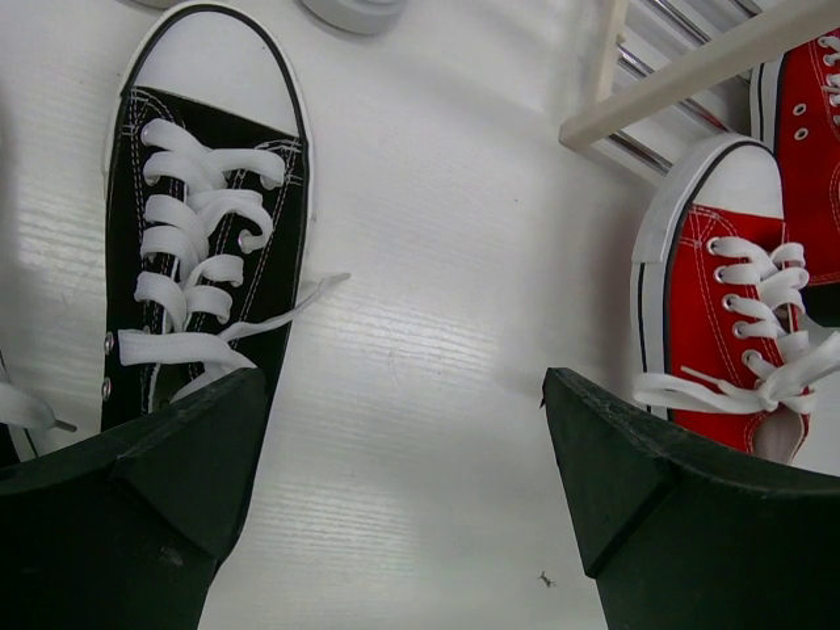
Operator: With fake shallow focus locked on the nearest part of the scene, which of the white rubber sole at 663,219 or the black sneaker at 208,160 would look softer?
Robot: the white rubber sole
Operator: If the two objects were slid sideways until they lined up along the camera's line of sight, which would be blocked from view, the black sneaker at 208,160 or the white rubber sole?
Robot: the white rubber sole
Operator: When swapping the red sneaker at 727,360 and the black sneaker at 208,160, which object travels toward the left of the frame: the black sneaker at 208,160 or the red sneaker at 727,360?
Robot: the red sneaker
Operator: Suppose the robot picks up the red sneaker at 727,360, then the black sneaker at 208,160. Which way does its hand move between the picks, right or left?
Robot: left
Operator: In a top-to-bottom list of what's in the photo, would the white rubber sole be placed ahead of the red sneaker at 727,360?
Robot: yes
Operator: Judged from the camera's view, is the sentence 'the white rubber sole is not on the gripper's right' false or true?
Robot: false
